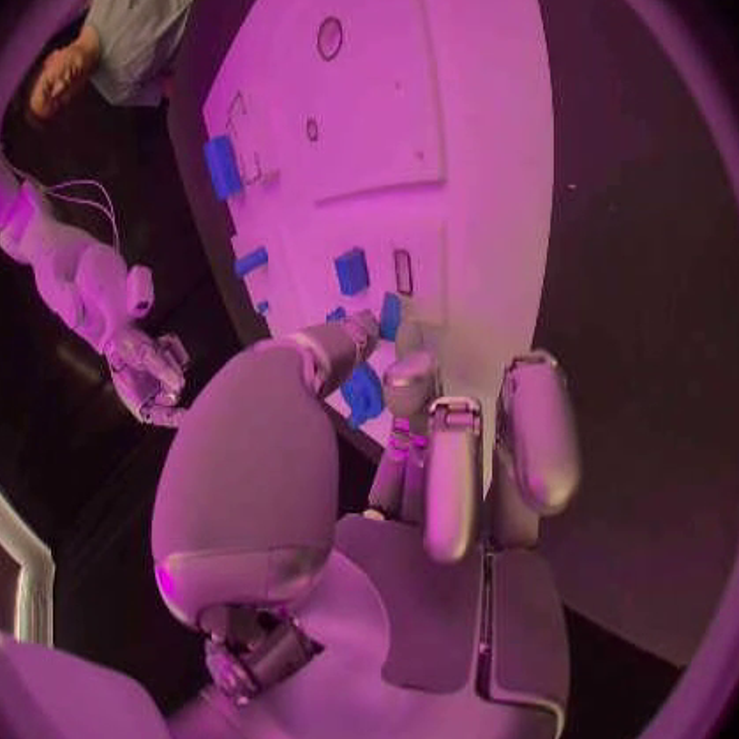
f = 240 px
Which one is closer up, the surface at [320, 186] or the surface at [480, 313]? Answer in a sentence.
The nearer one is the surface at [480, 313].

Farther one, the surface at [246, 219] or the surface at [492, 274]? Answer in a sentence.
The surface at [246, 219] is further away.

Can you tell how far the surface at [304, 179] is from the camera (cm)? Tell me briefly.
16.1 cm from the camera.

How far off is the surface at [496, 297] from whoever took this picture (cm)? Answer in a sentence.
I'd say 11.5 cm.

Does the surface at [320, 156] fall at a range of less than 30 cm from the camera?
yes

